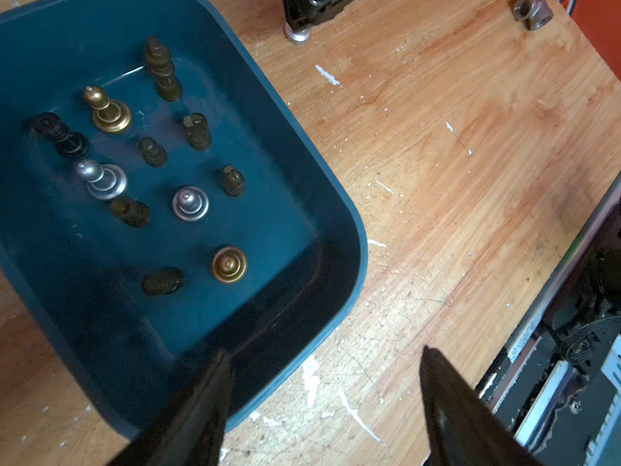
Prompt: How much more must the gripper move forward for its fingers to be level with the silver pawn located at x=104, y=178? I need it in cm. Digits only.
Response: 12.1

